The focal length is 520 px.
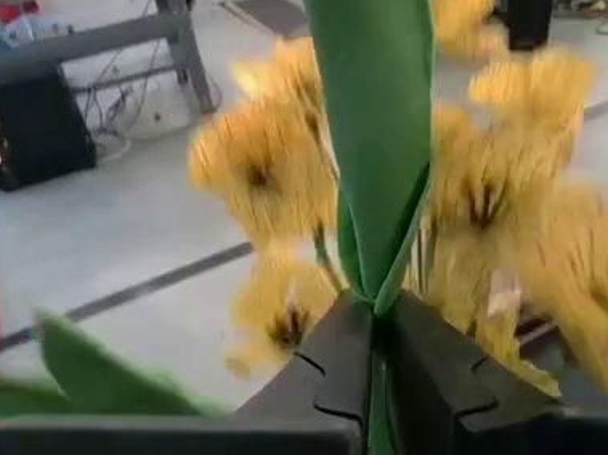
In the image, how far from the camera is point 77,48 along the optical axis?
9.410 ft

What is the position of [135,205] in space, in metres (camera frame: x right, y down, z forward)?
(-0.794, -0.103, 2.507)

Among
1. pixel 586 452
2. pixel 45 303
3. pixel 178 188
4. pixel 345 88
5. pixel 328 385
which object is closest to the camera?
pixel 586 452

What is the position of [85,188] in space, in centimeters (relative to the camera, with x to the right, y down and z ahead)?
(-111.9, -20.3, 273.1)

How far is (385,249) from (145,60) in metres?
3.664

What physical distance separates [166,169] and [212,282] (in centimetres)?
102.0

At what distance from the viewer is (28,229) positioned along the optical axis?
2.484 m

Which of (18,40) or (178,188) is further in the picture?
(18,40)

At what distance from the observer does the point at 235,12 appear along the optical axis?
15.542ft

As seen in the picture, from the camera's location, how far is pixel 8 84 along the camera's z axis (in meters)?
2.597

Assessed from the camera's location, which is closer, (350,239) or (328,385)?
(328,385)

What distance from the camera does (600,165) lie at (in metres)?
2.131

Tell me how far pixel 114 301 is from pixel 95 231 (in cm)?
53.7

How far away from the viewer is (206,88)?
3.319m

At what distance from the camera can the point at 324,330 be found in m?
0.083

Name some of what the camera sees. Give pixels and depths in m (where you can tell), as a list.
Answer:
- orange-yellow sprig [488, 207]
- long leaf [374, 112]: 0.093 m

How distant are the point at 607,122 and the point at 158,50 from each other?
8.743ft

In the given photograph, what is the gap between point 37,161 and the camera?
2.824 metres
